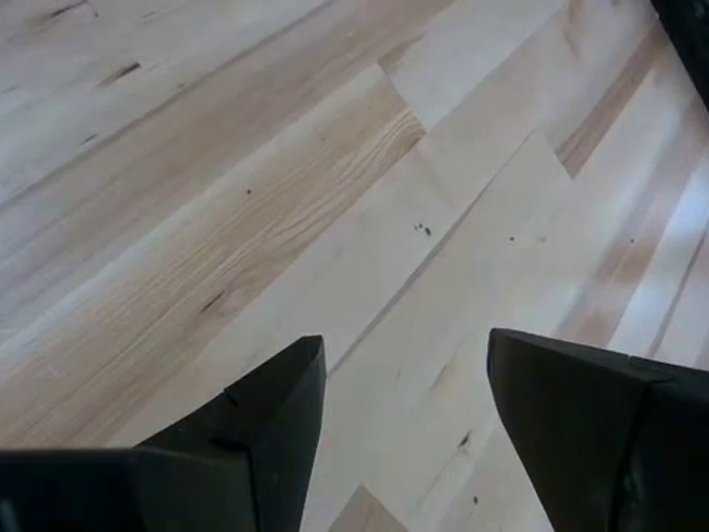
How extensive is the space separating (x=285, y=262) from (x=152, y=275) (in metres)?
0.051

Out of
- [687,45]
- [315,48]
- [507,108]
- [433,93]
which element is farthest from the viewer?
[687,45]

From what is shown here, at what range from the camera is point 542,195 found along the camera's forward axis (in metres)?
0.283

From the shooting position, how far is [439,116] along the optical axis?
0.807ft

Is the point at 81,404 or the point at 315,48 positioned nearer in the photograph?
the point at 81,404

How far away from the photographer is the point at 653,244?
0.340 m

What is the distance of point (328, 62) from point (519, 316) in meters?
0.163

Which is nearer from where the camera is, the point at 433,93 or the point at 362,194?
the point at 362,194

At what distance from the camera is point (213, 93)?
0.186 metres

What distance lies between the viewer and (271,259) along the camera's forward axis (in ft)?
0.626

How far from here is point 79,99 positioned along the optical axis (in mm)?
162

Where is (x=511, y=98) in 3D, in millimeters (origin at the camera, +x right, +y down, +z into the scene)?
(92, -98, 277)

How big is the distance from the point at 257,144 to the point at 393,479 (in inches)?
6.05

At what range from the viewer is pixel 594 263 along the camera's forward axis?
30.1 centimetres

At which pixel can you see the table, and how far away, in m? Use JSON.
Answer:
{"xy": [403, 421], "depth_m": 0.214}

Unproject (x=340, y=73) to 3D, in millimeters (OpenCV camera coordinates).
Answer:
(-6, -87, 217)

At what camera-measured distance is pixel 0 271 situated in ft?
0.477

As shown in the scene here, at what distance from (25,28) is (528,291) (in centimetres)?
24.9
